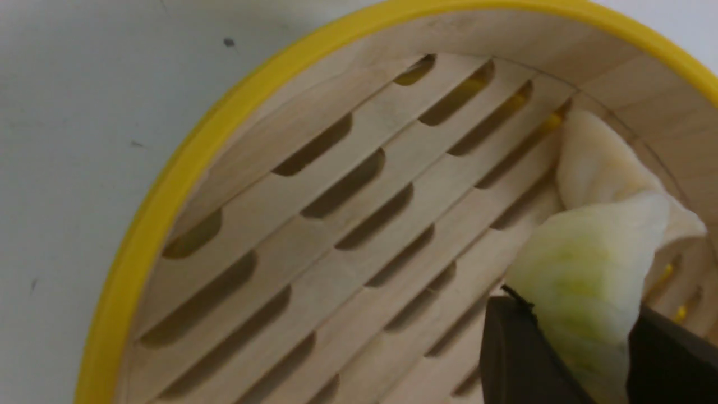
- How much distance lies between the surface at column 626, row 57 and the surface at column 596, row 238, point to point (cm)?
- That's roughly 9.2 cm.
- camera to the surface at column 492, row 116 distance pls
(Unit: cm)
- Roughly 17.8 cm from the viewpoint.
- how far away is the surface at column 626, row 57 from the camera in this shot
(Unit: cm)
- Its depth is about 16.1 cm.
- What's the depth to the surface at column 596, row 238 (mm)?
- 97 mm or so.
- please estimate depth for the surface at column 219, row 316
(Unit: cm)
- The surface at column 219, row 316 sits about 13.8 cm away.
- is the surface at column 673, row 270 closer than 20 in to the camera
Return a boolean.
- True
